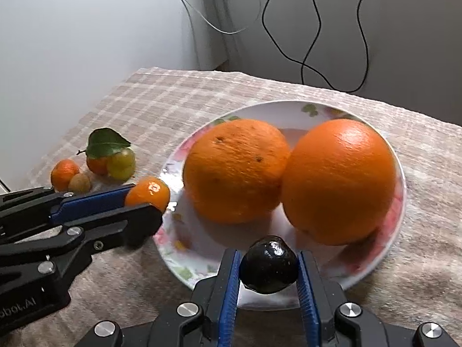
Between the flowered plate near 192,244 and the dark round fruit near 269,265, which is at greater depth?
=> the flowered plate
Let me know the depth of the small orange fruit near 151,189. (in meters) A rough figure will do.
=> 0.14m
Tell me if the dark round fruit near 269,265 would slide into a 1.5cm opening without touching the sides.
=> no
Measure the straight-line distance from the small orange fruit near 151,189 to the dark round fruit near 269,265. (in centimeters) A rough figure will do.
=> 8cm
